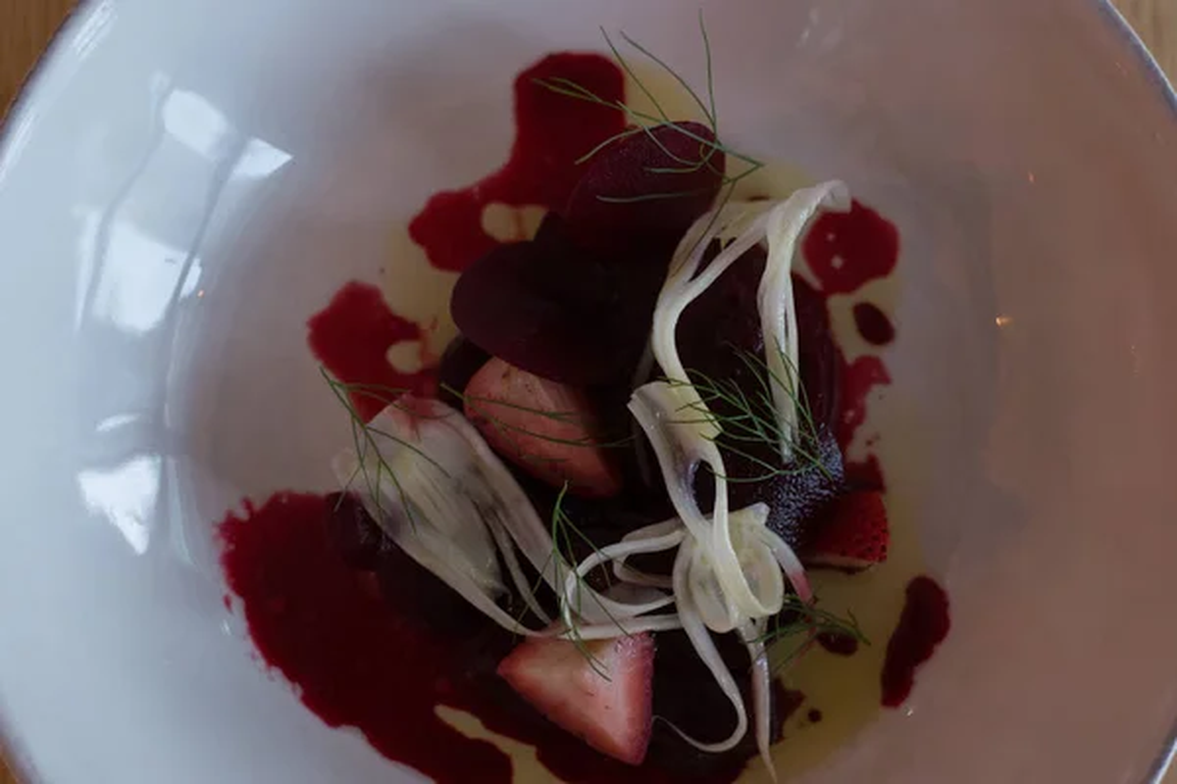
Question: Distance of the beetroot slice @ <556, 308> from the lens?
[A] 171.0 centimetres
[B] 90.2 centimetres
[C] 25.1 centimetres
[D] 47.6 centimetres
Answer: [C] 25.1 centimetres

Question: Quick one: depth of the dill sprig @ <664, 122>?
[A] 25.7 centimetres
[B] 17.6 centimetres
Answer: [A] 25.7 centimetres

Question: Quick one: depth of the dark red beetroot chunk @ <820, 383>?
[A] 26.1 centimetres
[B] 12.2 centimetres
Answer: [A] 26.1 centimetres

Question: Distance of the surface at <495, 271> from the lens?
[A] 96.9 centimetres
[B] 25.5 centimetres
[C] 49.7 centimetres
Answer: [B] 25.5 centimetres

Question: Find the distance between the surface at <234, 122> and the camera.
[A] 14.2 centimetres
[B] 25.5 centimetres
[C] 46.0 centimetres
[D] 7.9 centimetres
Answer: [B] 25.5 centimetres

